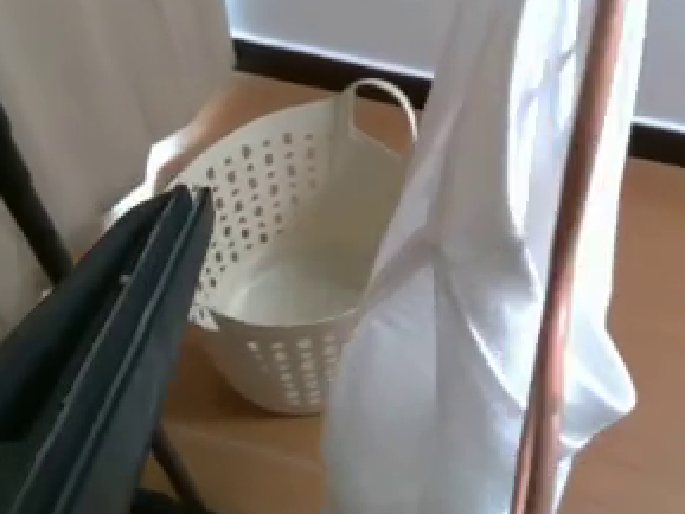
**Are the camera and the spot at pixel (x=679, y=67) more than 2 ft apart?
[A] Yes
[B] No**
[A]

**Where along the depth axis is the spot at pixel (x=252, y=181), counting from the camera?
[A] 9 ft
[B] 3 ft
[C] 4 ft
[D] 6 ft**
[C]

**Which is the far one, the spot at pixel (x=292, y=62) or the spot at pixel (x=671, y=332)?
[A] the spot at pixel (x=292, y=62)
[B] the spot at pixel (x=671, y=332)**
[A]

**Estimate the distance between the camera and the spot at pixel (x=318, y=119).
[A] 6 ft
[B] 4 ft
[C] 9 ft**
[B]

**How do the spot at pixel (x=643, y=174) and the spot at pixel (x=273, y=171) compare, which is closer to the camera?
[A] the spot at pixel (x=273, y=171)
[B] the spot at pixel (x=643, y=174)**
[A]

